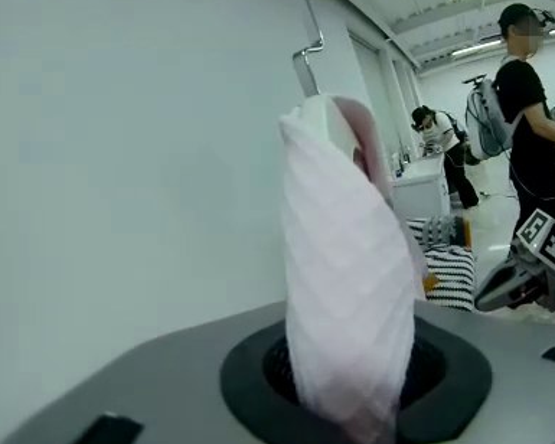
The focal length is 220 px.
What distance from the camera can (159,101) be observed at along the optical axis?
0.609 meters

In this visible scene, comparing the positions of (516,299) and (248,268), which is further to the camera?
(248,268)

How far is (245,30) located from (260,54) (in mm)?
122

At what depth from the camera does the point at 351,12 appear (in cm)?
139.9

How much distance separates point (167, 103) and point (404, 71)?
3.422 m

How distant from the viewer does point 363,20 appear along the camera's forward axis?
161.2cm

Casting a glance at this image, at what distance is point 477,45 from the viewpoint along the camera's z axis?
236.6 centimetres

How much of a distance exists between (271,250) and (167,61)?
77.4 cm

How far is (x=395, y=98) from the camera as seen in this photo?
2.091 metres

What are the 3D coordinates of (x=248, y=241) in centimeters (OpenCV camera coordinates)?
(-10.7, 7.2, 83.9)

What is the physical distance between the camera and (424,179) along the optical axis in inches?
58.76

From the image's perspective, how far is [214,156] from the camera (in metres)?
0.743

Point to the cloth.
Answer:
(342,281)

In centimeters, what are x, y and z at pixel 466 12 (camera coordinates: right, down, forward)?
(236.3, -285.9, 135.3)

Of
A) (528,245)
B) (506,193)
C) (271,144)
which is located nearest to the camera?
(528,245)

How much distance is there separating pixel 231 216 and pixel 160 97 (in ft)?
1.481

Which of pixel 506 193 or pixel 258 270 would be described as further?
pixel 506 193

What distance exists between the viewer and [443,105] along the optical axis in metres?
3.894
